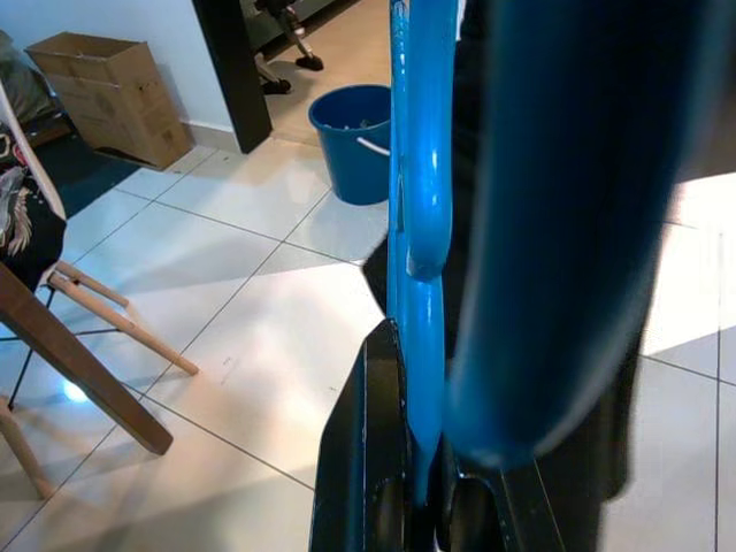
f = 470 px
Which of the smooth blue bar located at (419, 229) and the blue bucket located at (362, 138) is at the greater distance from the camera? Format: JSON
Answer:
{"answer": "blue bucket"}
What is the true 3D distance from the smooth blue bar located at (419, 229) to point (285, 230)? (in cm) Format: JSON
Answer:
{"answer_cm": 118.2}
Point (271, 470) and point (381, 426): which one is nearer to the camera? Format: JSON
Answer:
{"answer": "point (381, 426)"}
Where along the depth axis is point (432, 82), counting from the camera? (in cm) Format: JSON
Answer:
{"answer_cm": 6.5}
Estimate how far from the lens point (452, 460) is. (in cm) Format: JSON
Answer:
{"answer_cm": 6.4}
